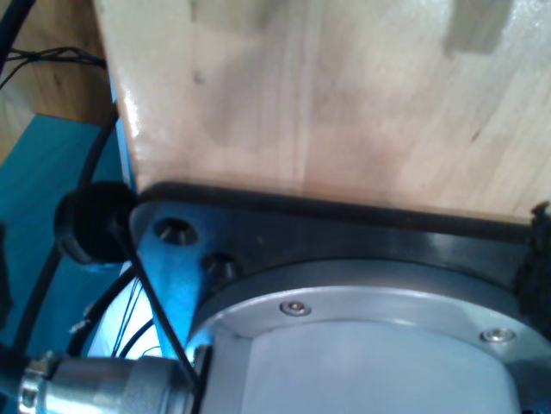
Operator: Which object, the black knob at pixel (90, 220) or point (77, 78), has more distance to the camera?
Robot: point (77, 78)
Operator: Which object, point (232, 392) or point (99, 123), has more distance to the camera?
Robot: point (99, 123)
Operator: Which object, point (185, 181) or point (21, 162), has more distance to the camera?
Robot: point (21, 162)
Operator: Say how far the black knob at pixel (90, 220) is from point (481, 289). (in m) Leave out the unit.
Robot: 0.104
